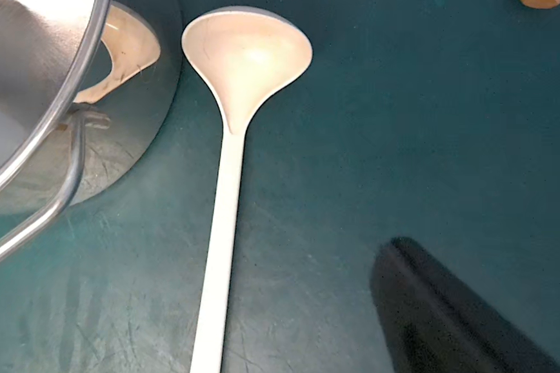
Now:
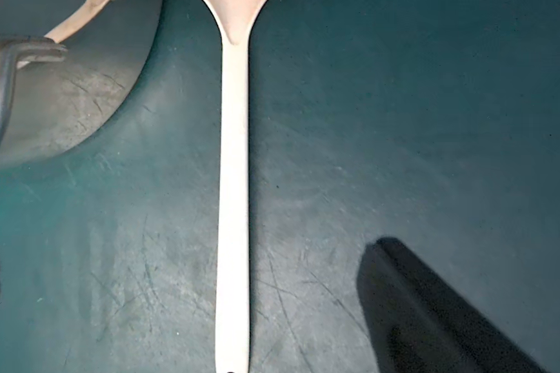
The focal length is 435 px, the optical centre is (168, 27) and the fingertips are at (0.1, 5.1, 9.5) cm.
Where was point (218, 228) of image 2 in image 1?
[200, 297]
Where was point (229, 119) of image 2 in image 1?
[222, 198]
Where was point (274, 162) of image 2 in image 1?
[255, 243]
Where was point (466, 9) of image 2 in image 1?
[421, 136]
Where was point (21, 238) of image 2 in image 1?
[14, 281]
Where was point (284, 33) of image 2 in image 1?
[274, 131]
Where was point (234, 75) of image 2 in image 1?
[231, 161]
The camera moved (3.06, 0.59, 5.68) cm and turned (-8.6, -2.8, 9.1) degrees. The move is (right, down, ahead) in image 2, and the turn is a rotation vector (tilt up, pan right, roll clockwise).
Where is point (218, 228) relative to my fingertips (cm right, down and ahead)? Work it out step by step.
In image 1: (200, 297)
Lens distortion: small, but non-square pixels can throw off triangulation
Estimated depth ≈ 27.5 cm
Right of the camera ≈ 3.1 cm
Down from the camera ≈ 11.9 cm
Offset = (right, down, depth) − fingertips = (3.1, 11.9, 27.5) − (0.1, 5.1, 9.5) = (3.0, 6.8, 18.0) cm
Between the fingers? no
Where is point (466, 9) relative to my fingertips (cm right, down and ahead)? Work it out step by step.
In image 1: (421, 136)
Lens distortion: small, but non-square pixels can throw off triangulation
Estimated depth ≈ 24.3 cm
Right of the camera = (x − centre x) × depth ÷ focal length = (466 − 168) × 24.3 ÷ 435 = 16.6 cm
Down from the camera = (y − centre y) × depth ÷ focal length = (9 − 27) × 24.3 ÷ 435 = -1.0 cm
Offset = (right, down, depth) − fingertips = (16.6, -1.0, 24.3) − (0.1, 5.1, 9.5) = (16.5, -6.1, 14.8) cm
Between the fingers? no
